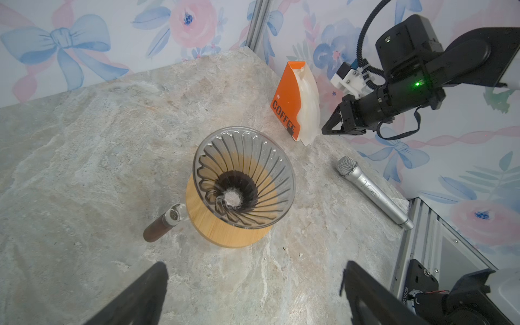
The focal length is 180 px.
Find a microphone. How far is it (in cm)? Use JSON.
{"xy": [347, 167], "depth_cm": 46.2}
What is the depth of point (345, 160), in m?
0.466
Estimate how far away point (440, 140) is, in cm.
46.1
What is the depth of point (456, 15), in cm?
35.7
